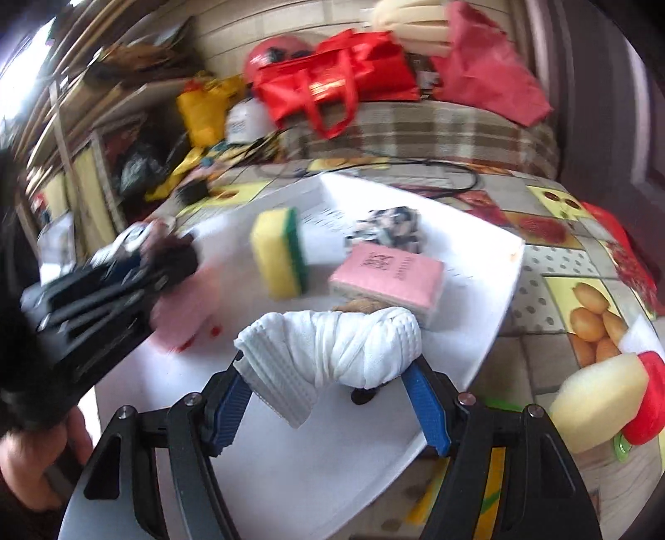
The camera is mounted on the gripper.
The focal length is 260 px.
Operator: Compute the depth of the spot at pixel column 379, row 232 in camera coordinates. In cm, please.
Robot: About 19.6 cm
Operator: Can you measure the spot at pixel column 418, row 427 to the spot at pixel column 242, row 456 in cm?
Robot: About 9.6 cm
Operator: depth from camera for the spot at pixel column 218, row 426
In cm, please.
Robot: About 6.6 cm
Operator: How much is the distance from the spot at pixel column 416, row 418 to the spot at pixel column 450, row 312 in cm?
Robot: About 8.4 cm
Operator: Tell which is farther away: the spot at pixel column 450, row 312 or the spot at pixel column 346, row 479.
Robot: The spot at pixel column 450, row 312
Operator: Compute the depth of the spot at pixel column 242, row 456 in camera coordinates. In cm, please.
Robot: About 10.9 cm
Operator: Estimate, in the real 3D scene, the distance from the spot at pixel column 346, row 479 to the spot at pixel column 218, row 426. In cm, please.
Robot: About 7.4 cm
